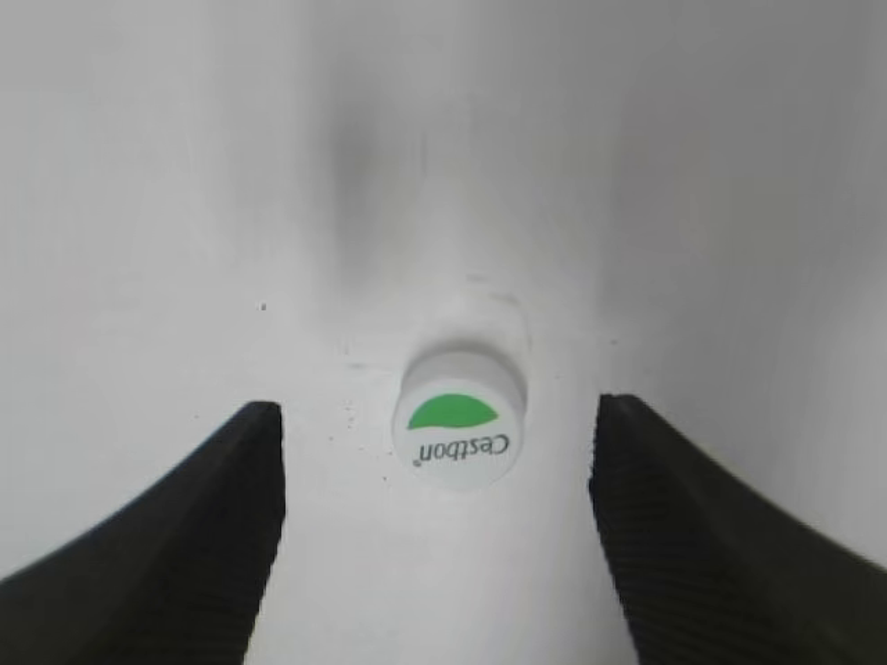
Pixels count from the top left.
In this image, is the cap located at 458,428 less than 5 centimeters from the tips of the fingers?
yes
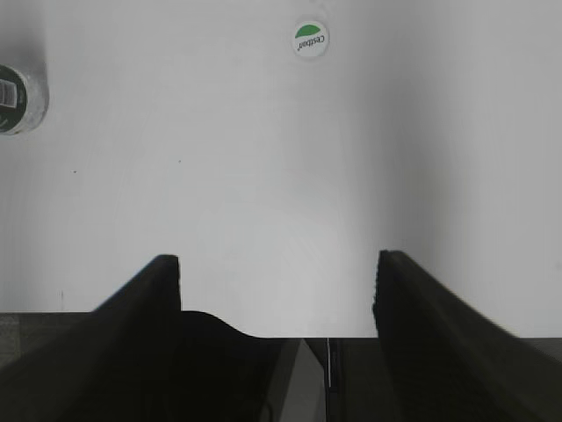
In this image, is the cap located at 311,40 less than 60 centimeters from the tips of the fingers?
yes
